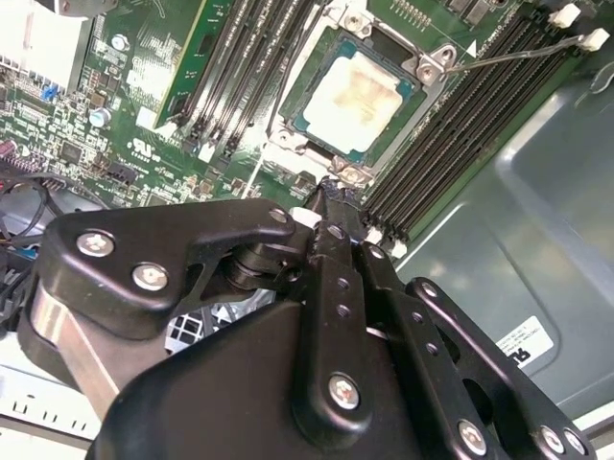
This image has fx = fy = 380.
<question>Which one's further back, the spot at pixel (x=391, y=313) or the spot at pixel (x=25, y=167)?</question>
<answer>spot at pixel (x=25, y=167)</answer>
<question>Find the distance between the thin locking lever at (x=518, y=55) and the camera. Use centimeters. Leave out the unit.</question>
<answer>19.3</answer>
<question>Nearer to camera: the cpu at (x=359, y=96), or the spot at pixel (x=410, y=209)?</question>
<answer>cpu at (x=359, y=96)</answer>
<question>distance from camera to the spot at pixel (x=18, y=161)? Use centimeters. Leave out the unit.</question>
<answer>23.4</answer>
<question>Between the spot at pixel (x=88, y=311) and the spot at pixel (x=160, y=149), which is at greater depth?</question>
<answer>spot at pixel (x=160, y=149)</answer>
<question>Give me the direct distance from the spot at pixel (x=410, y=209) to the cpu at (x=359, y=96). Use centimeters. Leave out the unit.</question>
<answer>8.4</answer>
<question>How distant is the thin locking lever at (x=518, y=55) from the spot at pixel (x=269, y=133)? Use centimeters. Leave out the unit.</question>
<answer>13.7</answer>
